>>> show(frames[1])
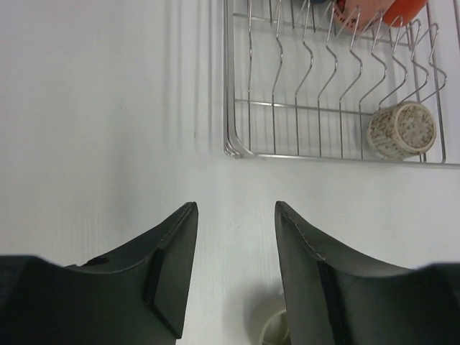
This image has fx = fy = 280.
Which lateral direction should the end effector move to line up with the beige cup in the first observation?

right

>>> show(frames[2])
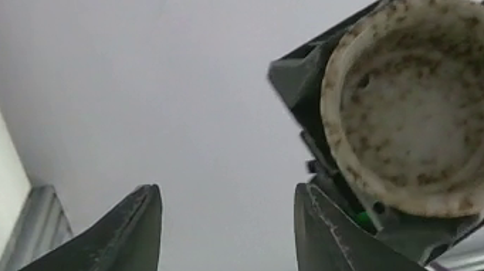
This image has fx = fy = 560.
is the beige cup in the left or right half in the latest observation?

right

